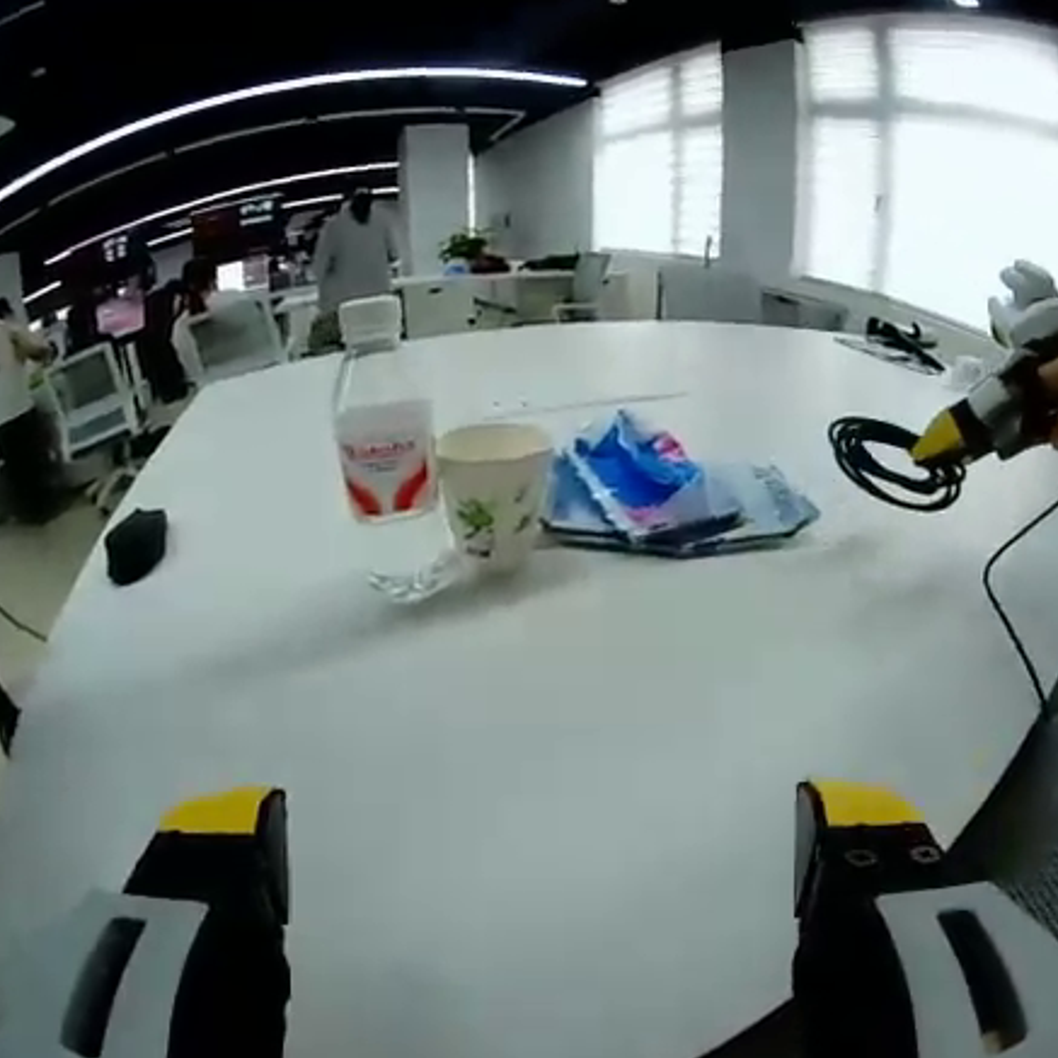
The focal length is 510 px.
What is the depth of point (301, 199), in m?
4.301
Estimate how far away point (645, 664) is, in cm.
26.6
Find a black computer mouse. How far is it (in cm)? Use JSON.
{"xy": [139, 543], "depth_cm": 32.9}
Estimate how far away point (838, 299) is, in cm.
216.8
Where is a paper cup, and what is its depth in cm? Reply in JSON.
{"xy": [492, 466], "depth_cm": 28.0}
